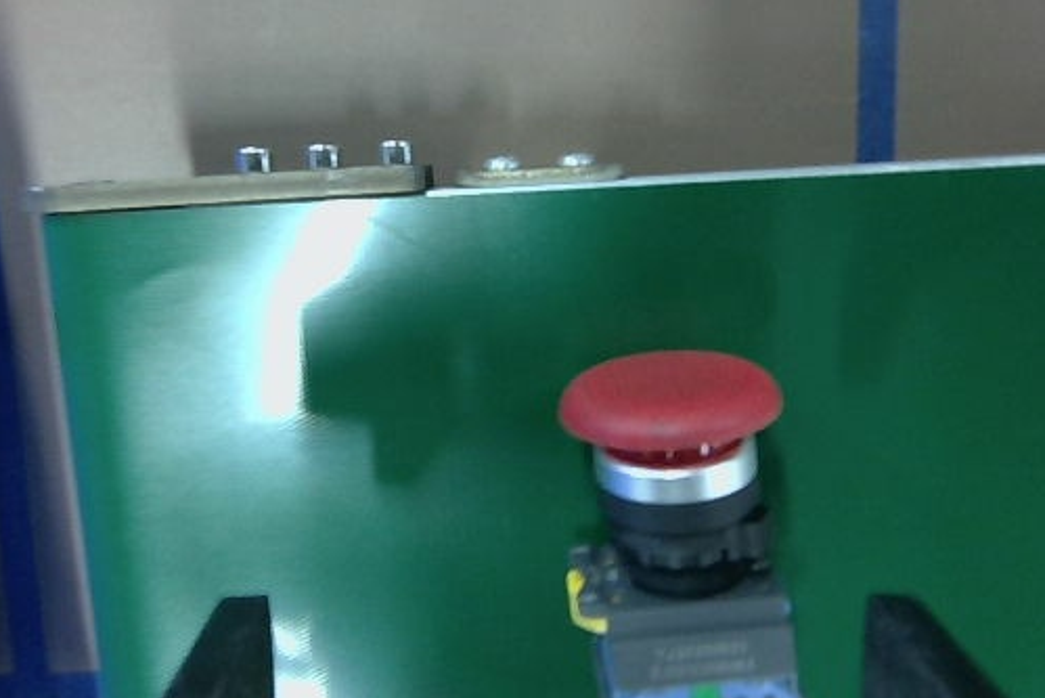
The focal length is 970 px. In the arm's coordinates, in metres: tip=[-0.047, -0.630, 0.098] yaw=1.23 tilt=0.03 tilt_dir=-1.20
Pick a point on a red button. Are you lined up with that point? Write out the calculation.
Red button: at (675, 399)
Going straight down, the gripper lands at: (566, 521)
Error right in the image ≈ 0.021 m
Error up in the image ≈ 0.028 m
Image right, in the arm's axes = (cos(yaw), sin(yaw)) = (cos(1.23), sin(1.23)) = (0.334, 0.942)
Image up, in the arm's axes = (-sin(yaw), cos(yaw)) = (-0.942, 0.334)
Move = error right × image right + error up × image up = 0.021 × (0.334, 0.942) + 0.028 × (-0.942, 0.334) = (-0.019, 0.029) m
Goal = tip + move = (-0.047, -0.630) + (-0.019, 0.029) = (-0.066, -0.601) m
Distance to move = √((-0.019)² + 0.029²) = 0.035 m
Lined up (within 0.02 m)? 0.035 ≥ 0.02, so no
